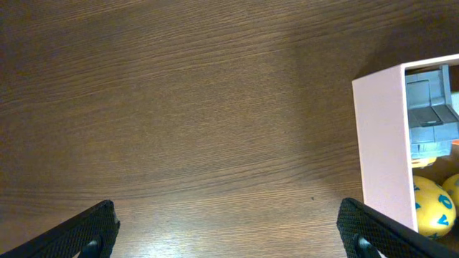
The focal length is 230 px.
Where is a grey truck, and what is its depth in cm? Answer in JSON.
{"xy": [430, 114], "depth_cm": 20.7}
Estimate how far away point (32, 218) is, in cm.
37.3
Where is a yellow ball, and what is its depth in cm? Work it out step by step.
Pixel: (430, 208)
Edge pixels: (433, 181), (438, 237)
Apparent size = sqrt((438 - 433)**2 + (237 - 181)**2) = 56 px
Real size ~ 5.4 cm
Depth = focal length * real size / apparent size = 230 * 5.4 / 56 = 22.2 cm
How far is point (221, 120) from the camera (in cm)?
31.2
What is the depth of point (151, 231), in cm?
34.1
